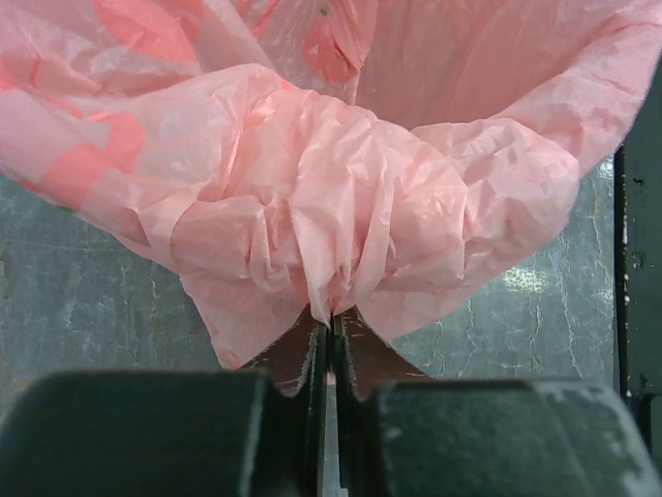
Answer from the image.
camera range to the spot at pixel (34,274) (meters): 0.306
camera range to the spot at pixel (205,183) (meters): 0.123
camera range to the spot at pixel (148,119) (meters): 0.129
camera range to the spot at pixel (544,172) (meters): 0.111
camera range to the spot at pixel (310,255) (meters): 0.105
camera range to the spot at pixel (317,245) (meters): 0.106
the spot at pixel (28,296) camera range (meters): 0.302
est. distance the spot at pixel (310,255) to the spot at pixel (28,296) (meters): 0.301
